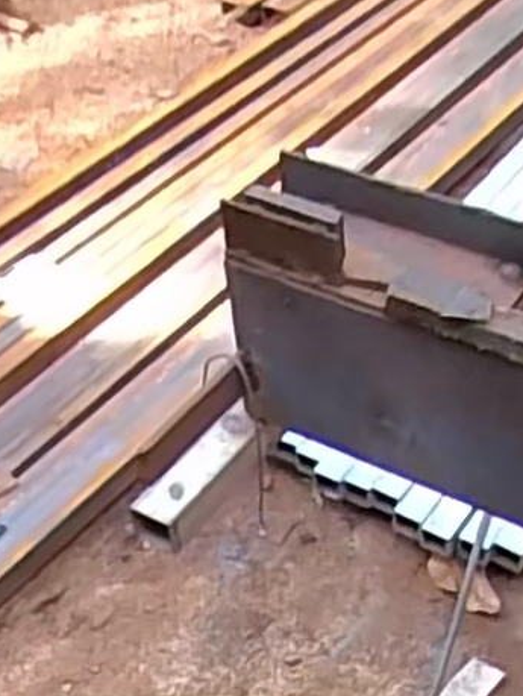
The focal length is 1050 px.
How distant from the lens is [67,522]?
5.854 ft

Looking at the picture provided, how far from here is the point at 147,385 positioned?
1995 millimetres

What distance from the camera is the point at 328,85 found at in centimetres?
283.2

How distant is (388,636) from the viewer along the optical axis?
5.338 feet

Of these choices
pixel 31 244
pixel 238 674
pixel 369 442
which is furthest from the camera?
pixel 31 244

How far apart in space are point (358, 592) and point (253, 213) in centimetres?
107.2

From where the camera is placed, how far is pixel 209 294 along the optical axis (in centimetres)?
218.1

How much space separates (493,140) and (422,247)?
2105mm

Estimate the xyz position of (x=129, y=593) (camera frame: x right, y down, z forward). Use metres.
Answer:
(-0.220, 0.406, 1.728)

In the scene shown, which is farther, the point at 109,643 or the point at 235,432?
the point at 109,643

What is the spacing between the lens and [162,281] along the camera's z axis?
220.9 cm

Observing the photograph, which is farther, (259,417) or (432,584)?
(432,584)

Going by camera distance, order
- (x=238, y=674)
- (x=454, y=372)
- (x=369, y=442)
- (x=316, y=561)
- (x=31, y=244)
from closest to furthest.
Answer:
1. (x=454, y=372)
2. (x=369, y=442)
3. (x=238, y=674)
4. (x=316, y=561)
5. (x=31, y=244)

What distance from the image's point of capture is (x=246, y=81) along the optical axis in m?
2.813

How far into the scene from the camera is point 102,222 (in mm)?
2432

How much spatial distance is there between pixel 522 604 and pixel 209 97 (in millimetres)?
1637

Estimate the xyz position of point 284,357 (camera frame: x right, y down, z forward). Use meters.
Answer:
(0.018, 0.008, 0.809)

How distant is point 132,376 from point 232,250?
1.254 m

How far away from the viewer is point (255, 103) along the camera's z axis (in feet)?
9.161

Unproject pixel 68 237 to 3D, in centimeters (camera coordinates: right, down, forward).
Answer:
(-40.3, -22.4, 236.4)

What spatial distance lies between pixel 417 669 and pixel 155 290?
0.983 m

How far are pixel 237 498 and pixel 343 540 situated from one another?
0.670 ft

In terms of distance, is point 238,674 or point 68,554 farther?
point 68,554
